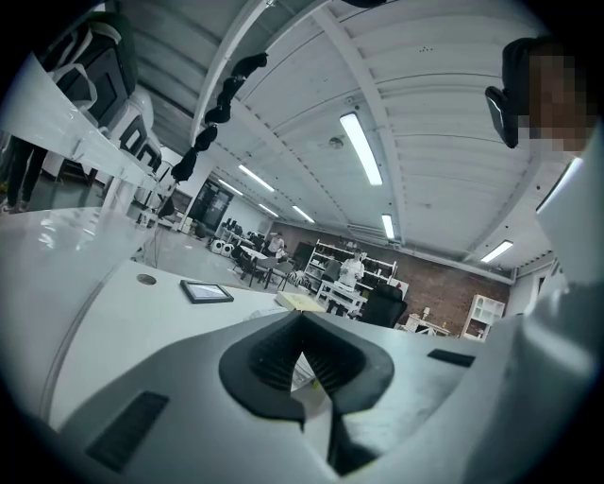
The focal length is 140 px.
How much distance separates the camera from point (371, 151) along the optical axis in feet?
4.99

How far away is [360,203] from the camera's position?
139.07 inches

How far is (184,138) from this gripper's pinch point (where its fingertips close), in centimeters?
131.3

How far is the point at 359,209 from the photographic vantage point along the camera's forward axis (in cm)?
386.5

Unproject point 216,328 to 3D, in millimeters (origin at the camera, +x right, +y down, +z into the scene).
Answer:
(-200, 207, 284)

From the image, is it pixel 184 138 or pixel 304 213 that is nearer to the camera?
pixel 184 138

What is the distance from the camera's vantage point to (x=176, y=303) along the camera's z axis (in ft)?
0.92

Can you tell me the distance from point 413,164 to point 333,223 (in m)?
3.38

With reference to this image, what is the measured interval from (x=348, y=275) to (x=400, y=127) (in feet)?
8.94

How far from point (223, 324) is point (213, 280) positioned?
2.48 metres

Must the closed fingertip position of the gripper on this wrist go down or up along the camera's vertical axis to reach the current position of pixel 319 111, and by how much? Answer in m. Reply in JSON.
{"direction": "up", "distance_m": 1.871}

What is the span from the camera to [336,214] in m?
4.45

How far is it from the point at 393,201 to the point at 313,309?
3.15 meters

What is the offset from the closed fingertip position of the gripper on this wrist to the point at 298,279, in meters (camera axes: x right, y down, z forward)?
(-0.067, 1.217, 4.674)

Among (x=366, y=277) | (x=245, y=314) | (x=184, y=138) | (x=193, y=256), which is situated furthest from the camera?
(x=366, y=277)

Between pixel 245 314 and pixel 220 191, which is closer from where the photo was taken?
pixel 245 314

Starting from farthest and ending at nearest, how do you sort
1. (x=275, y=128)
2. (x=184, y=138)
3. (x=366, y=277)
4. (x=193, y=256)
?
1. (x=366, y=277)
2. (x=193, y=256)
3. (x=275, y=128)
4. (x=184, y=138)

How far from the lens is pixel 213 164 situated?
404.0 centimetres

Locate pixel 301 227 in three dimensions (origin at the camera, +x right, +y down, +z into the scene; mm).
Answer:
(41, -565, 5435)

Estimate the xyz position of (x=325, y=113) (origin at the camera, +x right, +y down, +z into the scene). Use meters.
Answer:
(0.343, -1.782, 1.582)

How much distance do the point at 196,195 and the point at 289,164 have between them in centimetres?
332.6

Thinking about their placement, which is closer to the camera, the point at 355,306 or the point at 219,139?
the point at 355,306

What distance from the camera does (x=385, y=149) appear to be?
153.2 centimetres

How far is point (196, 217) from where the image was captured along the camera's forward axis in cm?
423.3

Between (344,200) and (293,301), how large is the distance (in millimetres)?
3698

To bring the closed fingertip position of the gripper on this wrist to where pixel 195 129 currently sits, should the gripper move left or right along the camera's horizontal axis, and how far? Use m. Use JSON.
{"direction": "left", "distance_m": 0.634}

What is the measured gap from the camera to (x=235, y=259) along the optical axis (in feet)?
13.96
